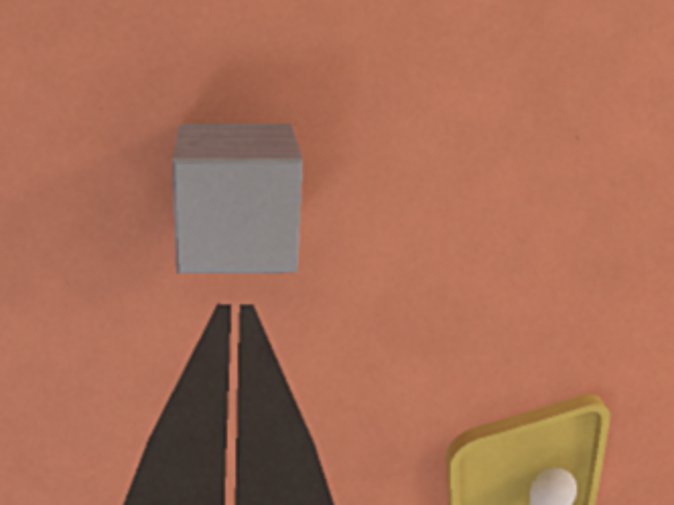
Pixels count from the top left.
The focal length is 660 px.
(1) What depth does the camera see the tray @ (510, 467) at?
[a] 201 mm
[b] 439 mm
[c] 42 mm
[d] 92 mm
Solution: b
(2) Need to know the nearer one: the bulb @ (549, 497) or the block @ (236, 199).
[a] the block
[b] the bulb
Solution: a
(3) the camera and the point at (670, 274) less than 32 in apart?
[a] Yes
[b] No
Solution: a
